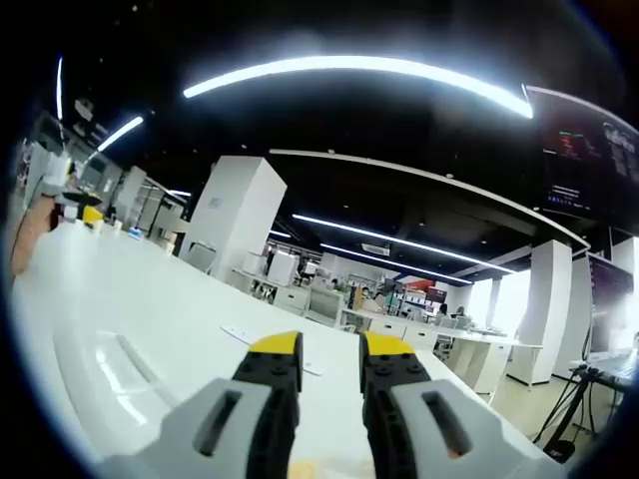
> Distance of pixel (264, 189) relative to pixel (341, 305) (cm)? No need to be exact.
239 centimeters.
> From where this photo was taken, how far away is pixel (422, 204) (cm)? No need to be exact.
334 centimeters.
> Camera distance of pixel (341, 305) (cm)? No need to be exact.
211 centimeters.
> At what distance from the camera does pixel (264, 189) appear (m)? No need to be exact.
3.39 meters.
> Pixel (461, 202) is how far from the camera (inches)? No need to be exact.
112 inches.
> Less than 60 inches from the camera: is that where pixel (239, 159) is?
No.
